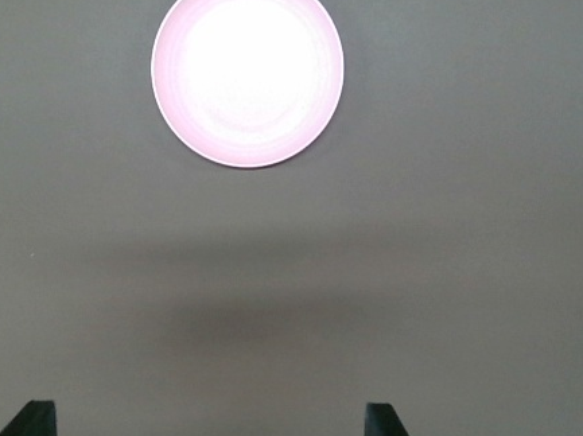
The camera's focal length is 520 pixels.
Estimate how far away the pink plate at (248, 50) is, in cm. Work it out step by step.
Real size: about 19.8 cm
Edges: (179, 137), (316, 0)
Size in pixels = sqrt((316 - 179)^2 + (137 - 0)^2) = 194 px
Depth = focal length * real size / size in pixels = 520 * 19.8 / 194 = 53.1 cm
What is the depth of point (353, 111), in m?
0.560
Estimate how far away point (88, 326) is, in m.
0.615
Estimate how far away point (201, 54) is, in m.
0.550
